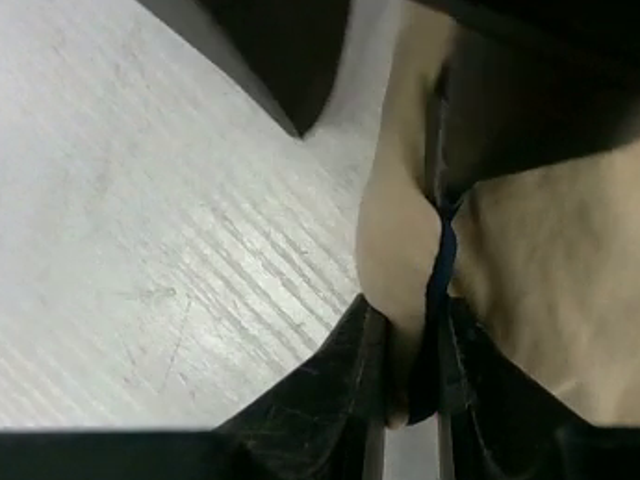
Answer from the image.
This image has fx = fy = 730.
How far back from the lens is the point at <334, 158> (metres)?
around 0.158 metres
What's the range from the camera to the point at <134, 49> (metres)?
around 0.165 metres
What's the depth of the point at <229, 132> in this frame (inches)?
around 6.4 inches
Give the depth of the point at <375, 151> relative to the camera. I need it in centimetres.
around 15.6 centimetres
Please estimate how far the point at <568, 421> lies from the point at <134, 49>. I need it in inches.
around 4.9 inches
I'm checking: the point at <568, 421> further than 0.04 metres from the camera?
yep
